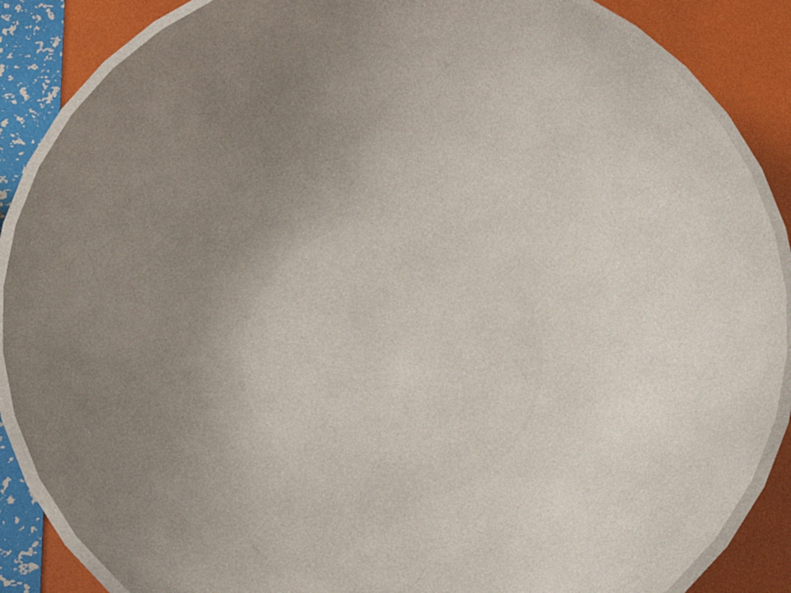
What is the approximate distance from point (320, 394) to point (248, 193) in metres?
0.059

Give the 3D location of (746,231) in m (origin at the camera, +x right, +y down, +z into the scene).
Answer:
(0.086, -0.016, 0.377)

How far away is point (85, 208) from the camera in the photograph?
38.6cm

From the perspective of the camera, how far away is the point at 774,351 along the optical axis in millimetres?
361

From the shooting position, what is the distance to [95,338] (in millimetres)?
383

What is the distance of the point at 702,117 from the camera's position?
1.256 ft

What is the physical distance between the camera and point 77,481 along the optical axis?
355mm

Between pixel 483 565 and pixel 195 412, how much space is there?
3.27 inches

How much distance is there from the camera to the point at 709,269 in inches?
15.22

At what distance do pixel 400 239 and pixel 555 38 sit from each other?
2.65 inches

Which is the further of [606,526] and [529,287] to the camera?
[529,287]

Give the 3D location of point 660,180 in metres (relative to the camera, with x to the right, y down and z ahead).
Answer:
(0.069, -0.030, 0.397)

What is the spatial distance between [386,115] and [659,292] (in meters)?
0.088

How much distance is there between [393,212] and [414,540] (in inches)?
3.59

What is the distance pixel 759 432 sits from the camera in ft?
1.159

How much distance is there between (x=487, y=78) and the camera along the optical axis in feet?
1.351

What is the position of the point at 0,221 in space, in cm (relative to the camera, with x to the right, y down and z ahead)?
(-10.8, -2.0, 41.8)

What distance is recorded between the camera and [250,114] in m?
0.410

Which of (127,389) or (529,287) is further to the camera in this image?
(529,287)
